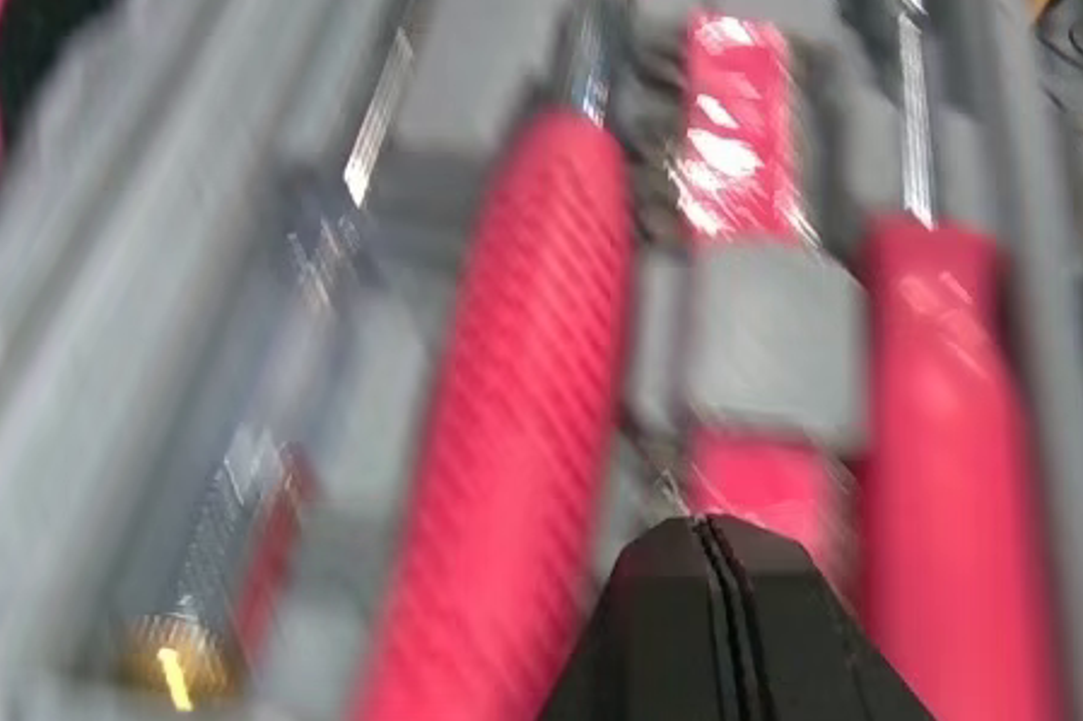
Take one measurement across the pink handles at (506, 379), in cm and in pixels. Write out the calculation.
Real size ~ 2.2 cm
Edges: (441, 362), (616, 408)
Size in the image = sqrt((616 - 441)**2 + (408 - 362)**2) = 181 px
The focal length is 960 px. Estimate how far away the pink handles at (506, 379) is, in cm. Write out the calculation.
Distance from the camera = focal length * real size / size in the image = 960 * 2.2 / 181 = 11.7 cm
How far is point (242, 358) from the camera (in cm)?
11.8
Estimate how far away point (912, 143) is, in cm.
16.0
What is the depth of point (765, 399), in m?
0.121
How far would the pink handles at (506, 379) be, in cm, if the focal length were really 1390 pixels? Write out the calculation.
Distance from the camera = focal length * real size / size in the image = 1390 * 2.2 / 181 = 16.9 cm
